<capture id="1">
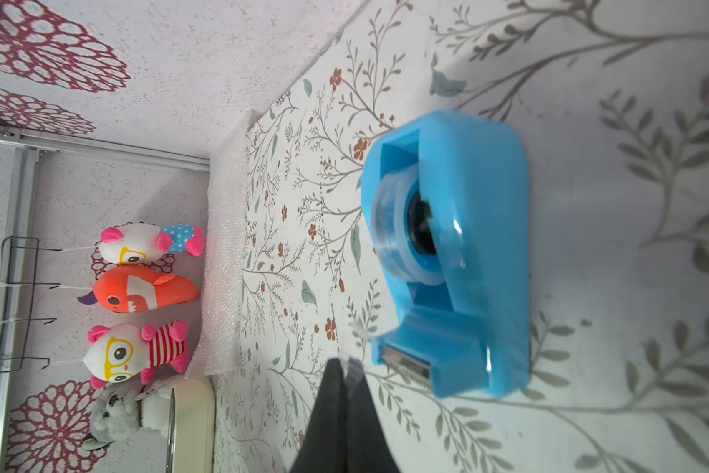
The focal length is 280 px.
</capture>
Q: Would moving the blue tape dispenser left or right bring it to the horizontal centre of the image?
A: Left.
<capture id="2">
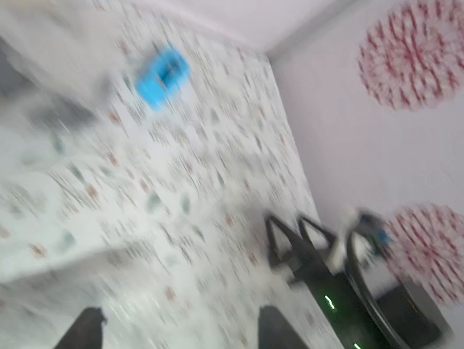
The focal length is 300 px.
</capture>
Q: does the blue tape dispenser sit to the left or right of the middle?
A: Left.
